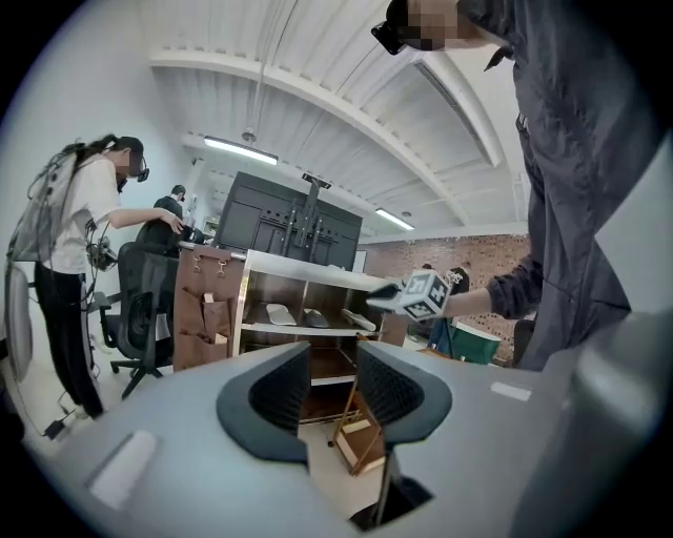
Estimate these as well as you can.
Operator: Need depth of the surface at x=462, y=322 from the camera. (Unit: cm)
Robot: 271.4 cm
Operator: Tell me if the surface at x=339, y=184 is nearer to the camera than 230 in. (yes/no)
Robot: yes
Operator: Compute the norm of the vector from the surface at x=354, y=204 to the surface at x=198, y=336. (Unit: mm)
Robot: 3823 mm
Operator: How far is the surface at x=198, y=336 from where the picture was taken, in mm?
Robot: 494 mm
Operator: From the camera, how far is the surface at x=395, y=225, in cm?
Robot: 464.9 cm
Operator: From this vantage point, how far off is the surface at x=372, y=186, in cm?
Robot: 296.0 cm
